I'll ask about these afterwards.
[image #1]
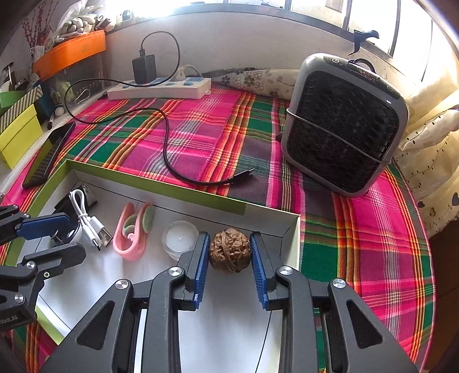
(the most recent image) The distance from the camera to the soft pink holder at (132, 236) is 113 millimetres.
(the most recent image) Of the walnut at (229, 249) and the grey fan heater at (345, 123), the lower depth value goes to the walnut.
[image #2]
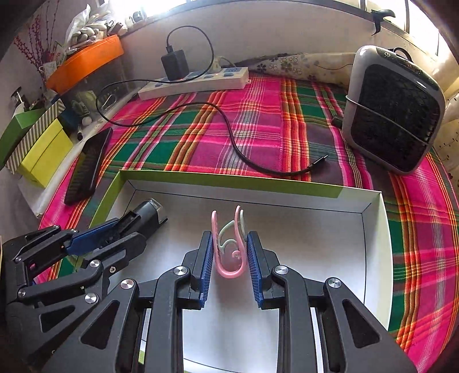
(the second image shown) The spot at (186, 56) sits 352 millimetres from the camera.
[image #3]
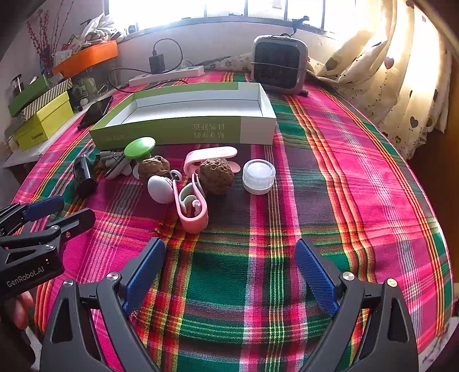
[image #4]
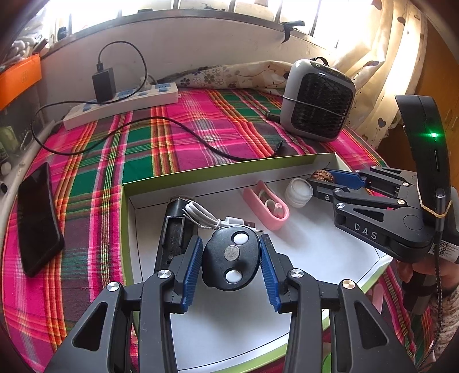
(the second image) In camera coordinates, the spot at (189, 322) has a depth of 104 millimetres.
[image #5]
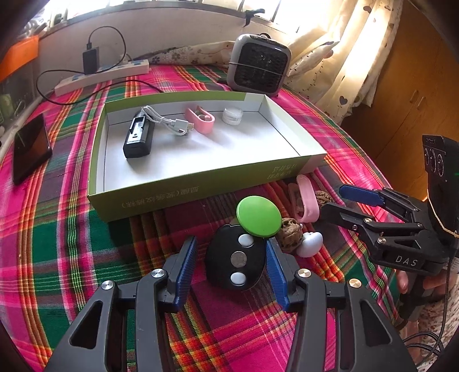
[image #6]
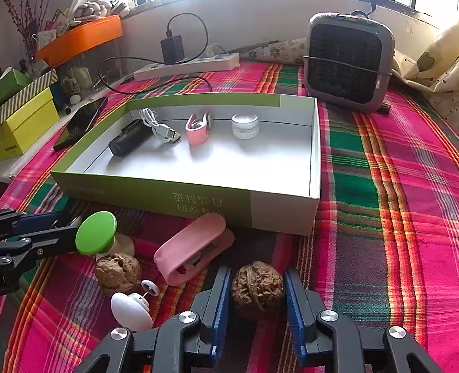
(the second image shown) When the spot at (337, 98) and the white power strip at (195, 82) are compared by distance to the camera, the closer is the spot at (337, 98).
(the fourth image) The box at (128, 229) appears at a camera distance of 114 millimetres.
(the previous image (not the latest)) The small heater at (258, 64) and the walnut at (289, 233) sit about 320 millimetres from each other.
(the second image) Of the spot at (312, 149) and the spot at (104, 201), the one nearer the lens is the spot at (104, 201).
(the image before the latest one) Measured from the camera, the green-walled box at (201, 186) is 134 millimetres away.
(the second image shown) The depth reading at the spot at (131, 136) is 258 millimetres.
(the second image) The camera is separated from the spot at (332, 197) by 118 millimetres.
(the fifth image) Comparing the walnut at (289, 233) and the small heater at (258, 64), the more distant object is the small heater.
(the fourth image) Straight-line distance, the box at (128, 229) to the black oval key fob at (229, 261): 77 millimetres.
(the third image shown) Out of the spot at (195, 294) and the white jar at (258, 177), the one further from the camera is the white jar at (258, 177).
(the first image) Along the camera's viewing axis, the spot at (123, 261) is 113 millimetres out.
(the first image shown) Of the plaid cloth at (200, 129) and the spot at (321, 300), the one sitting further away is the plaid cloth at (200, 129).
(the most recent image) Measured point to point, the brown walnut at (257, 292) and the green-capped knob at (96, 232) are 104 millimetres apart.
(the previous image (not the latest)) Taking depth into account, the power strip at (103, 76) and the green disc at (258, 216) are 447 millimetres apart.
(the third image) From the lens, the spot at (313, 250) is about 90 millimetres away.
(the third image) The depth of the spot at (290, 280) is 101 millimetres.
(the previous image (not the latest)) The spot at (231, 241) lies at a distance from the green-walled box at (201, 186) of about 48 millimetres.
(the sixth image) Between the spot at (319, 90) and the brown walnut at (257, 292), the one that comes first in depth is the brown walnut at (257, 292).
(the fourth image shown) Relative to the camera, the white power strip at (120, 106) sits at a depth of 258 millimetres.
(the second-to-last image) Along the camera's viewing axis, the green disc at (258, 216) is 119 millimetres out.
